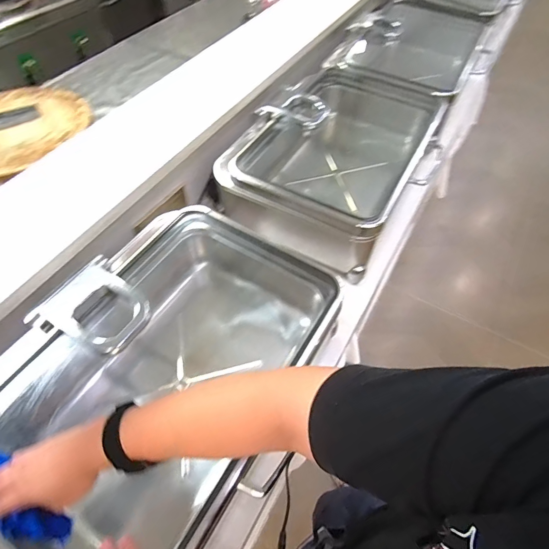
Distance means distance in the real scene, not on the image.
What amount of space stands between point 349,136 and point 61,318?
925mm

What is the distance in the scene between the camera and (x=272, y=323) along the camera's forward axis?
0.75 metres

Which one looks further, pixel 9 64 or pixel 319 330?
pixel 9 64

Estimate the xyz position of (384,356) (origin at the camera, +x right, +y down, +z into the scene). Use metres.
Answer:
(0.522, 0.386, 1.763)

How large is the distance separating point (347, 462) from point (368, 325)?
61.51 inches

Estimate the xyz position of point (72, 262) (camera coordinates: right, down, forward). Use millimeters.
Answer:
(-389, -23, 715)

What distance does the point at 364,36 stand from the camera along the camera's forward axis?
1.22 metres

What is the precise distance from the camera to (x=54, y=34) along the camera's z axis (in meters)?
2.05

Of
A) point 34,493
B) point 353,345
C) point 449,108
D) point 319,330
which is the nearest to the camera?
point 34,493

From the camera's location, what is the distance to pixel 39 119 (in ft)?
3.89

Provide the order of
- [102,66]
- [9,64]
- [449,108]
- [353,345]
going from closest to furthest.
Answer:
[449,108] → [353,345] → [102,66] → [9,64]

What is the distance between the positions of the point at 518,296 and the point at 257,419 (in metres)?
1.98

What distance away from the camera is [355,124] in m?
1.11

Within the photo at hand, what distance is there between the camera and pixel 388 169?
1.07 metres

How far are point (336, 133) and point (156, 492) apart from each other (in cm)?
102.1

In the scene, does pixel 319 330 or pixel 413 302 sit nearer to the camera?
pixel 319 330

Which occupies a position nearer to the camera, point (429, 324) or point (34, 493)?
point (34, 493)

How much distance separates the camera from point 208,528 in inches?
17.69

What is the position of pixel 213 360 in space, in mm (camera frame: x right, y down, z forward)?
(-114, 162, 700)

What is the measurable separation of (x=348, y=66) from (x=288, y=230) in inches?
22.49

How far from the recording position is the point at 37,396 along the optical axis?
513 mm

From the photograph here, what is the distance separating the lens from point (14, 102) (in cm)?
124.4

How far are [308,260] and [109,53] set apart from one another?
56.26 inches
